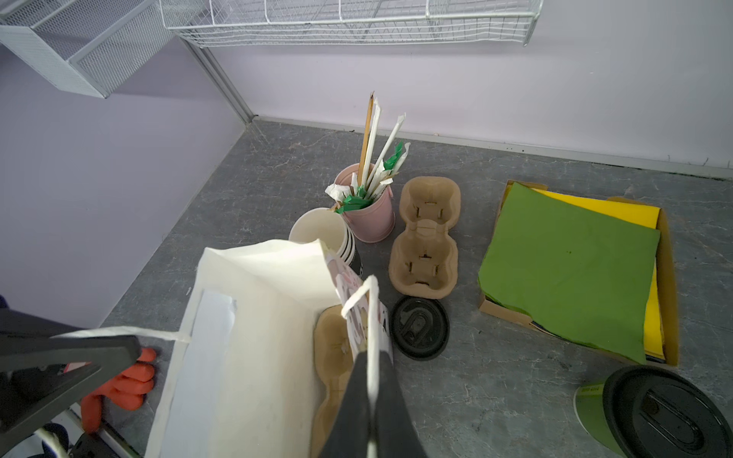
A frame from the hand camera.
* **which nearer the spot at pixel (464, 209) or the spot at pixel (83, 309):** The spot at pixel (464, 209).
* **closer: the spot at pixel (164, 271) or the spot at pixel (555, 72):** The spot at pixel (555, 72).
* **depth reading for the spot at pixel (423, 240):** 0.434 m.
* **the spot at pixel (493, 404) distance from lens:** 0.349 m.
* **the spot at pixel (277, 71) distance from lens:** 0.656 m.
